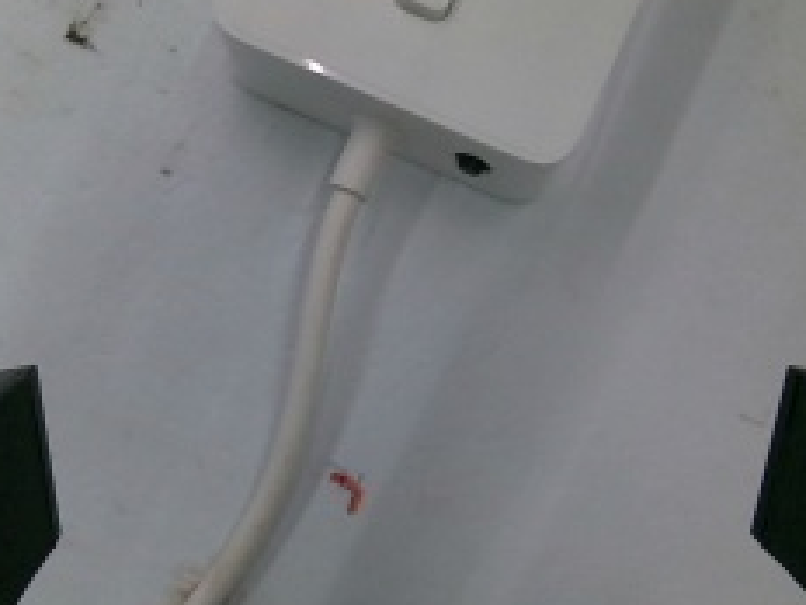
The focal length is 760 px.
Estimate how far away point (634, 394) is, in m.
0.188
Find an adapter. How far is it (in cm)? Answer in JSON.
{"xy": [467, 53], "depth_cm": 16.2}
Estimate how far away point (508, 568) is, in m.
0.189
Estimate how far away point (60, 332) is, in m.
0.194
